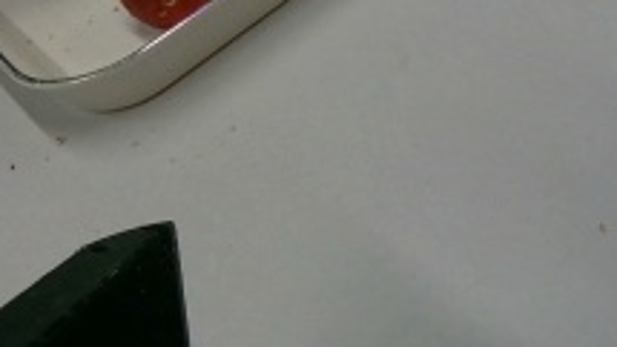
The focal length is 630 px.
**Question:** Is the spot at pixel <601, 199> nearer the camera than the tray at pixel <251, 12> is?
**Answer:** yep

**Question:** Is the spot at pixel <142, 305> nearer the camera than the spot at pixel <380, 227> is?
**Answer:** yep

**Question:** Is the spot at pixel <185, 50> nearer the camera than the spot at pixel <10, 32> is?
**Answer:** yep

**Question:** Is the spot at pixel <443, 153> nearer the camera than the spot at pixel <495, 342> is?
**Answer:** nope

